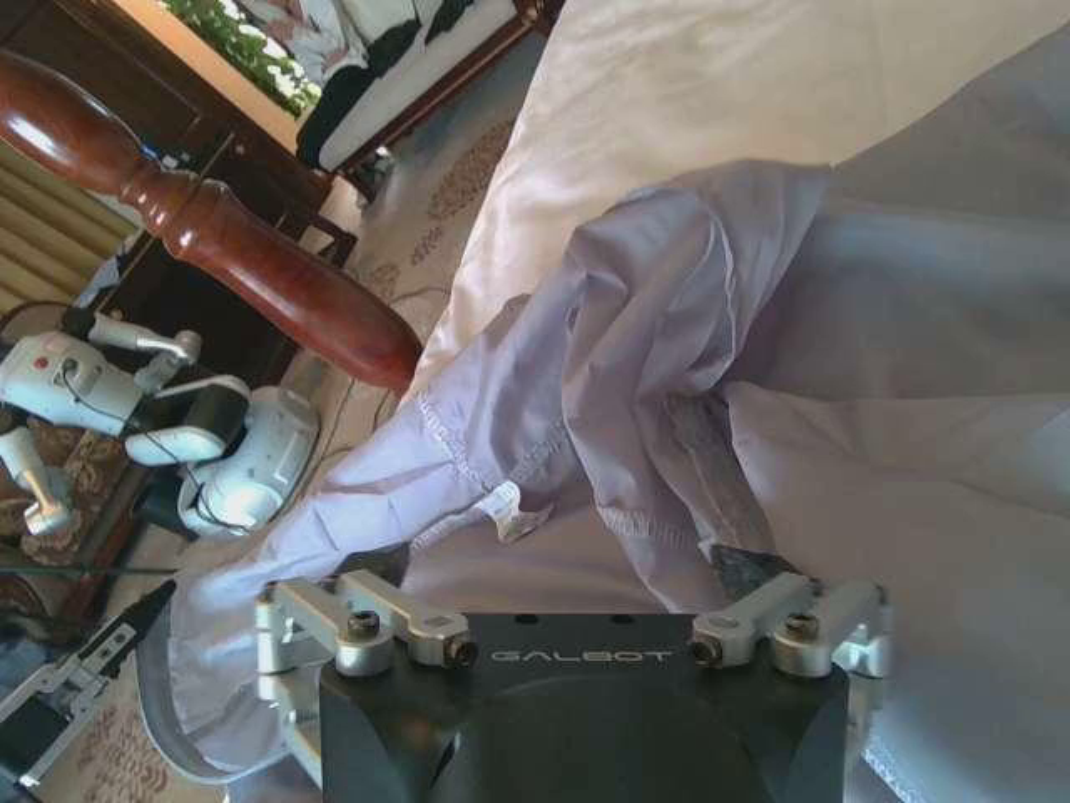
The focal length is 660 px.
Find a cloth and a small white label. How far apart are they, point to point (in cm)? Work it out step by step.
Cloth: at (647, 92), depth ≈ 54.9 cm
Small white label: at (499, 502), depth ≈ 32.6 cm
Offset in the image plane ≈ 33.3 cm
Depth offset = 54.9 - 32.6 = 22.3 cm
Straight-line distance = √(offset in the image plane² + depth offset²) = √(33.3² + 22.3²) = 40.1 cm
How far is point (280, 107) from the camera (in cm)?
494.1
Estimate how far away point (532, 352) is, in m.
0.300
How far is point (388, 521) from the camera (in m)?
0.358
